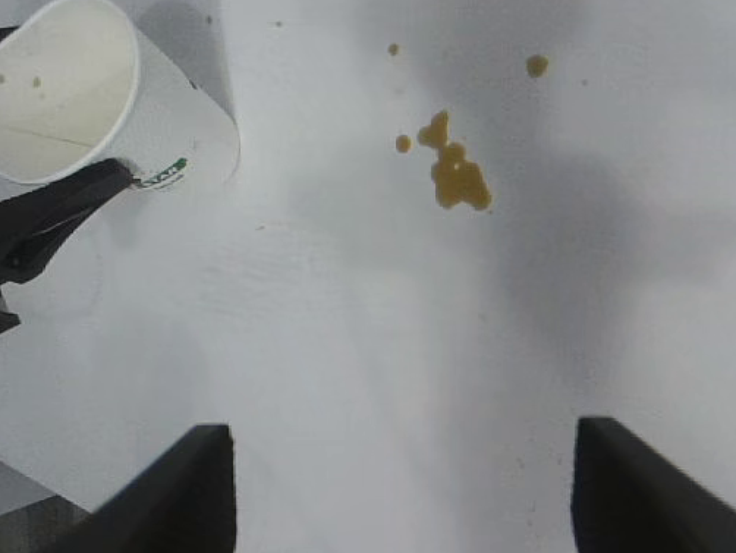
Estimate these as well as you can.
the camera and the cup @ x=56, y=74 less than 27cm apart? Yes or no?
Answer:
no
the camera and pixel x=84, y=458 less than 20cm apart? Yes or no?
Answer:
no
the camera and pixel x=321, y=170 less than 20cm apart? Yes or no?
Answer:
no
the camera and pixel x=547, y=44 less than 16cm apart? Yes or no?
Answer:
no
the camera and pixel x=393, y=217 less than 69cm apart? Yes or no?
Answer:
yes
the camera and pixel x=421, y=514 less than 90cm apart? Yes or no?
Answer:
yes
